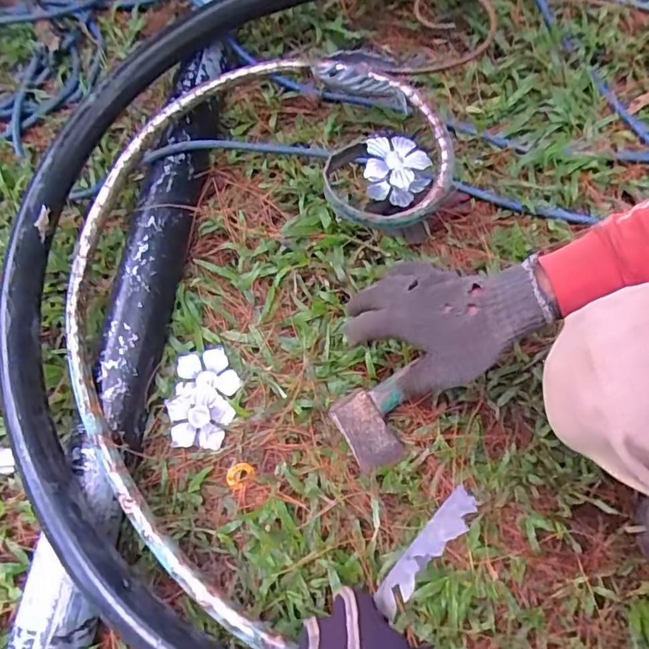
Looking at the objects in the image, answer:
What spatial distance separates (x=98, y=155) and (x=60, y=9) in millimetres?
380

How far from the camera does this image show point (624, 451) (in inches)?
12.43

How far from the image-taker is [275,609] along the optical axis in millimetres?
538

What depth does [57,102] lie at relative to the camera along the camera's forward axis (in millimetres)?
868

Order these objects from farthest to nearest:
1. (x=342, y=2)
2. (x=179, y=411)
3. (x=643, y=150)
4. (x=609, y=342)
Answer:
(x=342, y=2) > (x=643, y=150) > (x=179, y=411) > (x=609, y=342)

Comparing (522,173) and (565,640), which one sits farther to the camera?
(522,173)

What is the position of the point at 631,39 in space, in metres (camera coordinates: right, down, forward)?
(0.503, -0.466, 0.856)

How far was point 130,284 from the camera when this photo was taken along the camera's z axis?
0.631 metres

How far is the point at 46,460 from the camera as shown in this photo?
1.667ft

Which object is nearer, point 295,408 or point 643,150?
point 295,408

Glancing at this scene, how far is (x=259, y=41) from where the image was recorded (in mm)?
873

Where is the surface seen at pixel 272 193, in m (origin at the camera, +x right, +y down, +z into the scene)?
(-0.071, -0.180, 0.720)

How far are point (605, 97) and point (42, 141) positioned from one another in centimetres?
87.6

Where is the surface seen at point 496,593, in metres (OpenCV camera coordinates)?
(0.183, 0.288, 0.559)

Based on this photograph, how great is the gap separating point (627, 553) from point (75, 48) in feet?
3.613

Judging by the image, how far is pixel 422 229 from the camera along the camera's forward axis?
2.349ft

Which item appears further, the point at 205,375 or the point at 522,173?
the point at 522,173

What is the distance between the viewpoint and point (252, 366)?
0.638 m

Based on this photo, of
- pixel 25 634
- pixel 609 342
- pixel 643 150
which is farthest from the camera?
pixel 643 150

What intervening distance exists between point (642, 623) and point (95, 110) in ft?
2.830

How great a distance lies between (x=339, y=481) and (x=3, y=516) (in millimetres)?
379

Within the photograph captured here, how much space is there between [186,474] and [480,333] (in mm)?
367

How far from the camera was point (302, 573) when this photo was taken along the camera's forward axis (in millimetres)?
552
